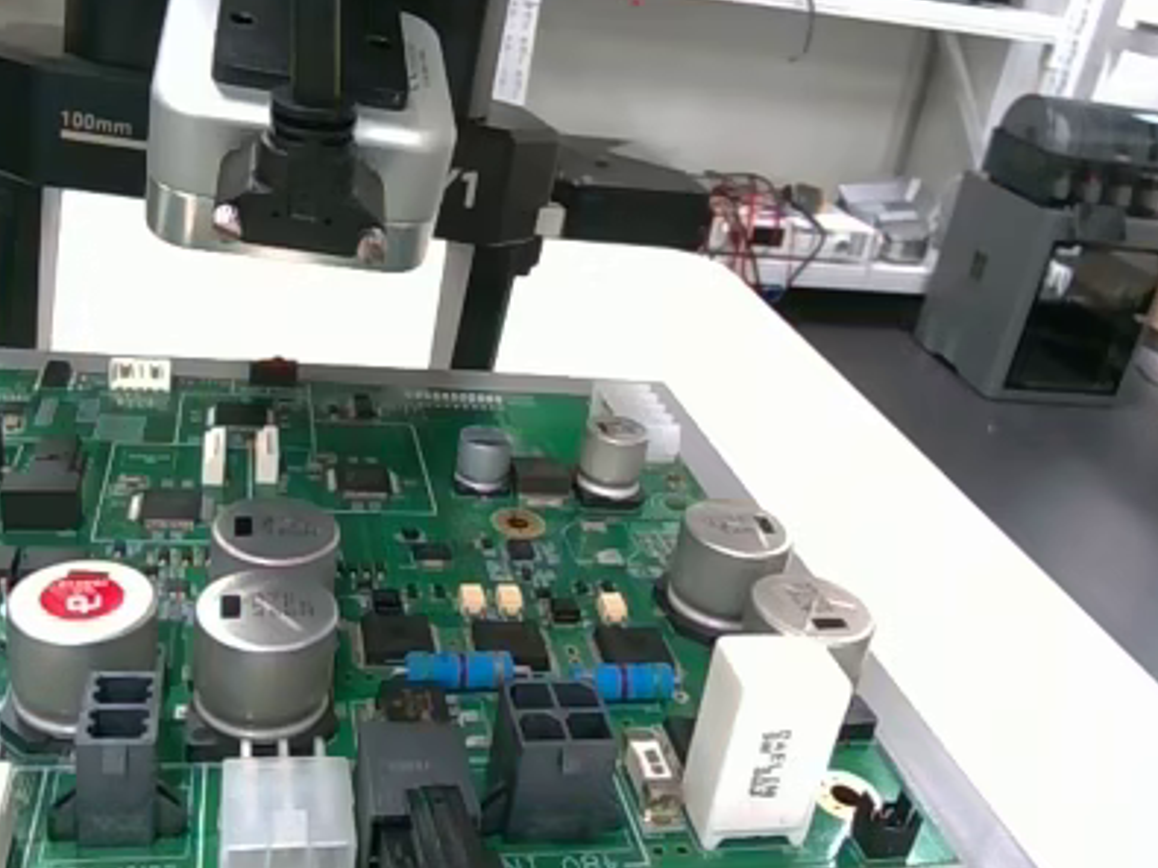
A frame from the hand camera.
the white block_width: 0.016 meters
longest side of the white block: 0.026 meters
